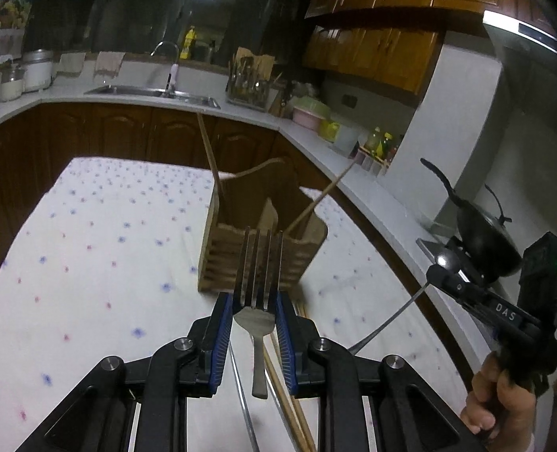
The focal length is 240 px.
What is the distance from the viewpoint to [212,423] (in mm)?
182

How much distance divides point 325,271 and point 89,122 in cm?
133.9

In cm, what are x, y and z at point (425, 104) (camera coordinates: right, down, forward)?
(64.9, -52.4, 82.5)

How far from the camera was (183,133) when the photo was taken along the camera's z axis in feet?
3.885

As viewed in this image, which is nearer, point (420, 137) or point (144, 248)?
point (144, 248)

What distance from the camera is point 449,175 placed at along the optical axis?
0.743 m

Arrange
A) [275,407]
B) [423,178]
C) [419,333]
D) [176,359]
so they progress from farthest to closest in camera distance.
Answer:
[423,178] > [419,333] > [275,407] > [176,359]

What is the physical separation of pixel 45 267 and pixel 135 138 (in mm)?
1116

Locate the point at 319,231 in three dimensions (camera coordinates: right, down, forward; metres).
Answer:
(0.054, 0.006, 0.317)

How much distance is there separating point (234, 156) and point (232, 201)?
1137 mm

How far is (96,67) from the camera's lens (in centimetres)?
107.7

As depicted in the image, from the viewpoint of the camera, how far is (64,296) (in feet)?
0.689

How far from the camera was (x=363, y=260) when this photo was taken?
21.67 inches

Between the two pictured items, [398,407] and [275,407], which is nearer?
[398,407]

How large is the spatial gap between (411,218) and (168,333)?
0.880 metres

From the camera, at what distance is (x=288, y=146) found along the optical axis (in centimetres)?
123.0

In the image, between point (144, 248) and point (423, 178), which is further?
point (423, 178)

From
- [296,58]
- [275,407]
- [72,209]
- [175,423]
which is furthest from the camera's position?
[296,58]

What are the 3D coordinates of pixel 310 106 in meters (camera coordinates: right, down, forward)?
(0.252, -0.888, 1.661)

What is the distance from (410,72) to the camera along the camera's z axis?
0.823 meters

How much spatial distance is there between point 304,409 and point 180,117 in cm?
131.6

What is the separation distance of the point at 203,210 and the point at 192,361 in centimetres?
43.7

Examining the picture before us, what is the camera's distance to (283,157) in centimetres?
127.8
